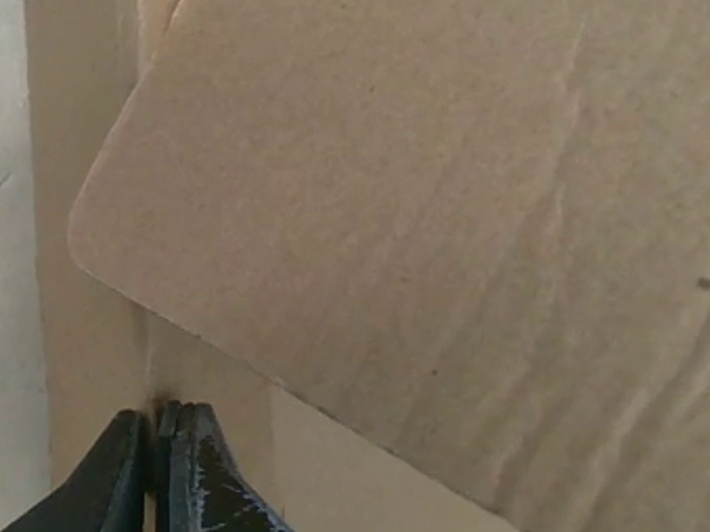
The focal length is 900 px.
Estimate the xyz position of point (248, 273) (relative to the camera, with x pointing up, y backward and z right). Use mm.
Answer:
(-1, -112, -14)

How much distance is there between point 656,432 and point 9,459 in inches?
6.56

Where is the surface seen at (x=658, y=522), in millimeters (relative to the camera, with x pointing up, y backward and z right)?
(-21, -79, 25)

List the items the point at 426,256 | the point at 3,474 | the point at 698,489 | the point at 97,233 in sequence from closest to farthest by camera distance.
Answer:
1. the point at 698,489
2. the point at 426,256
3. the point at 97,233
4. the point at 3,474

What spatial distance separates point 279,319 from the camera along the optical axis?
10.7 centimetres

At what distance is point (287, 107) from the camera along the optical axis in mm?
117

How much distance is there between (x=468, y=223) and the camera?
98mm

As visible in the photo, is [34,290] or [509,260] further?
[34,290]

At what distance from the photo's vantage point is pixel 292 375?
0.10 metres

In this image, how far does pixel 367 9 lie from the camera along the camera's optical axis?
11.6cm

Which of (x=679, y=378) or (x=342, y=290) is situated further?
(x=342, y=290)

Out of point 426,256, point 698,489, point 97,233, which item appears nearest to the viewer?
point 698,489

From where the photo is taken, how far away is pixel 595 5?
0.10m

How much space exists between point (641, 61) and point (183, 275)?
60mm

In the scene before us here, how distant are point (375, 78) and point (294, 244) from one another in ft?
0.07

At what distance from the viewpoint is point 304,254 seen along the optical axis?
0.11 metres

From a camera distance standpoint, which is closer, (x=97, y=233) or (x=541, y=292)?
(x=541, y=292)

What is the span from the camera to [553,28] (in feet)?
0.33

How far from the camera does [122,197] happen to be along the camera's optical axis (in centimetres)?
12.9

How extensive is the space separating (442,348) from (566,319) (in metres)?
0.01

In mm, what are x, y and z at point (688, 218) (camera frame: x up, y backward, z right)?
(4, -86, 29)

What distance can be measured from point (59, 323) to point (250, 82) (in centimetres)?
6.2

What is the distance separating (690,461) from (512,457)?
15mm
